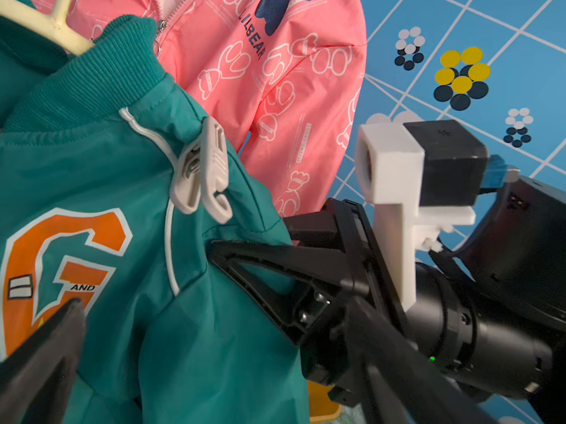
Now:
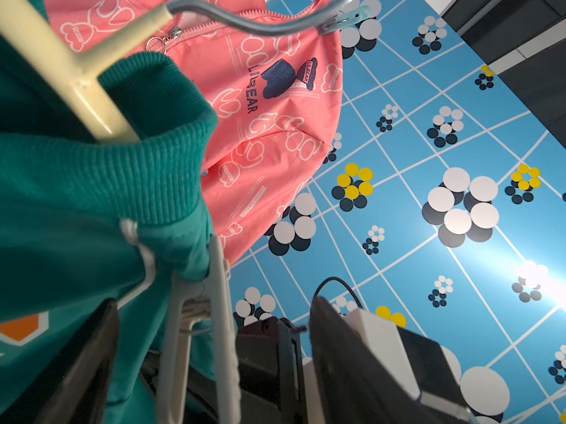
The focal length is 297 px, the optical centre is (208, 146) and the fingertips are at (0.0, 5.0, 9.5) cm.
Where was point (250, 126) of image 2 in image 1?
[264, 70]
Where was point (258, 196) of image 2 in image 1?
[307, 135]
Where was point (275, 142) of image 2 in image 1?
[301, 73]
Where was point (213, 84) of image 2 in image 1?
[213, 51]
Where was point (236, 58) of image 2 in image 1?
[224, 14]
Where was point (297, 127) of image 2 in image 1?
[316, 45]
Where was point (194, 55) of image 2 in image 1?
[186, 35]
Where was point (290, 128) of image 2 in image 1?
[310, 50]
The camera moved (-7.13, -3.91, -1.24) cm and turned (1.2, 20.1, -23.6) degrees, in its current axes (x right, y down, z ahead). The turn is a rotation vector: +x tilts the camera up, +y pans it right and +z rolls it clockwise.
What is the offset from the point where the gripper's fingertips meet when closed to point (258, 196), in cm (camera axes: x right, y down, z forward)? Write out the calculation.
In image 1: (307, 135)
Lens distortion: small
With the camera's turn undone = (307, 135) rotated by (-1.2, -20.1, 23.6) degrees = (197, 159)
Parallax in x = 197 - 258 = -61 px
Pixels from centre = 197 - 208 = -11 px
Depth = (focal length * move right - pixels from centre * move ahead) / parallax = (297 * (-7.13) - (-11) * (-1.24)) / (-61) = (-2117.61 - 13.64) / (-61) = -2131.25 / (-61) = 34.9 cm
Right of the camera ≈ 5.9 cm
Down from the camera ≈ 5.6 cm
Offset = (right, down, depth) - fingertips = (5.9, 5.6, 34.9) - (0.0, 5.0, 9.5) = (5.9, 0.6, 25.4) cm
Is that point where the fingertips would close? no
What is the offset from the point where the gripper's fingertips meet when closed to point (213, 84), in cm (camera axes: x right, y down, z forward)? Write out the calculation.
In image 1: (213, 51)
Lens distortion: small
With the camera's turn undone = (213, 51) rotated by (-1.2, -20.1, 23.6) degrees = (147, 43)
Parallax in x = 147 - 213 = -66 px
Pixels from centre = 147 - 208 = -61 px
Depth = (focal length * move right - pixels from centre * move ahead) / parallax = (297 * (-7.13) - (-61) * (-1.24)) / (-66) = (-2117.61 - 75.64) / (-66) = -2193.25 / (-66) = 33.2 cm
Right of the camera ≈ 0.5 cm
Down from the camera ≈ -6.5 cm
Offset = (right, down, depth) - fingertips = (0.5, -6.5, 33.2) - (0.0, 5.0, 9.5) = (0.5, -11.5, 23.7) cm
Is that point where the fingertips would close? no
